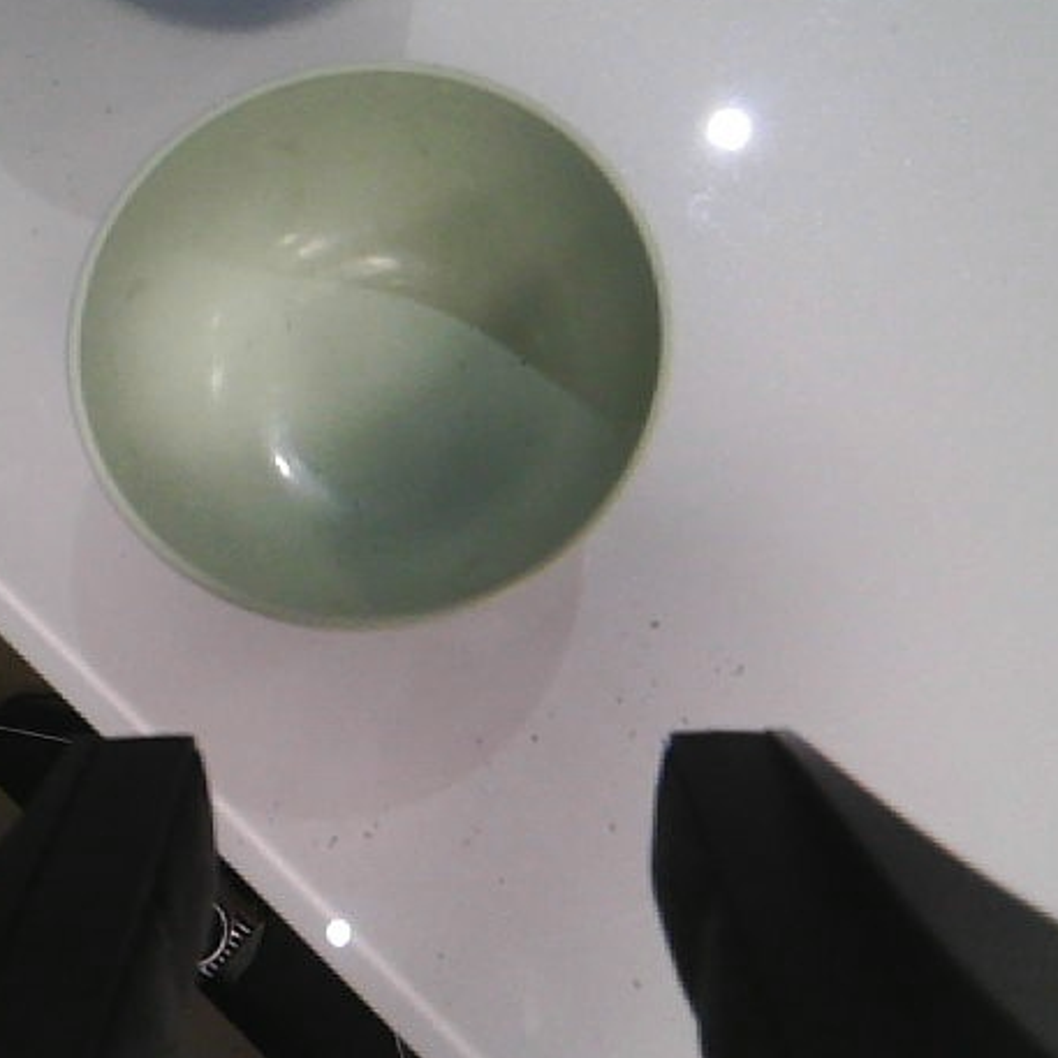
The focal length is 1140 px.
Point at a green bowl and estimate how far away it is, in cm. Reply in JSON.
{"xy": [364, 343], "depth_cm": 30.0}
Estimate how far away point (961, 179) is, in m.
0.318
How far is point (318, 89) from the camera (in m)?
0.260
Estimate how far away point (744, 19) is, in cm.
33.1
